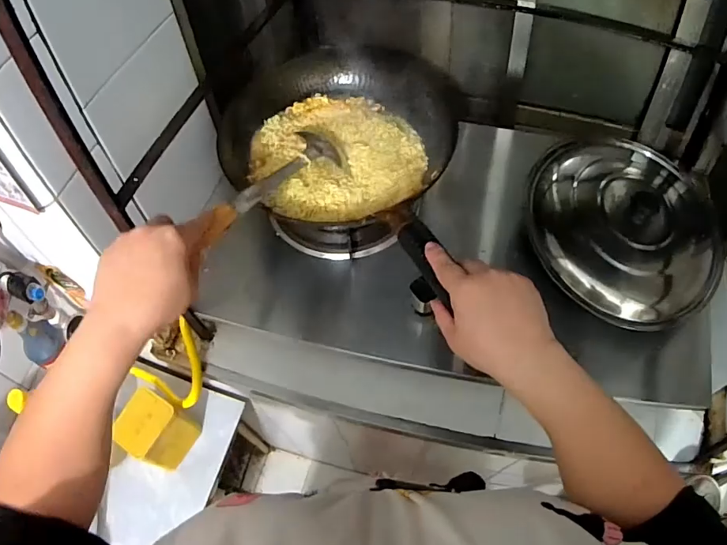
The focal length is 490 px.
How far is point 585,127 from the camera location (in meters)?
0.849

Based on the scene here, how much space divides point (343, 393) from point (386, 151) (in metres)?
0.335

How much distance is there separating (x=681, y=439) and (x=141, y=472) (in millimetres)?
882

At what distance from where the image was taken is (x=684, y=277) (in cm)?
60.0

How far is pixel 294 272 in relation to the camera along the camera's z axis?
0.883 metres

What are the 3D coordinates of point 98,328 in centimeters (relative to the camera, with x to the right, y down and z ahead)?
(-18.5, 4.3, 30.7)

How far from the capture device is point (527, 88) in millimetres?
814

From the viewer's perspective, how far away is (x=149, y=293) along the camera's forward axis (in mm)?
330

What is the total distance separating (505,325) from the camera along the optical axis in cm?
36.1

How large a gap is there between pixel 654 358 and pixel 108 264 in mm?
918

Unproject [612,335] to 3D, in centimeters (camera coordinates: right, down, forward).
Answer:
(47.9, 13.1, 85.0)

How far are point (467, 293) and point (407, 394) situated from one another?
1.039 feet

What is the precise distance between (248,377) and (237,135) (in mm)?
350

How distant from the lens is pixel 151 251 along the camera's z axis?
0.346m

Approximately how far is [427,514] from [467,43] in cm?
71.3

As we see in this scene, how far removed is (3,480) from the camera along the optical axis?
0.262 meters

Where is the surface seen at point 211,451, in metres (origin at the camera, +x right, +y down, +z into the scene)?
(-0.254, 0.313, 0.772)

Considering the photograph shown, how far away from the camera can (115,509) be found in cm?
70.7
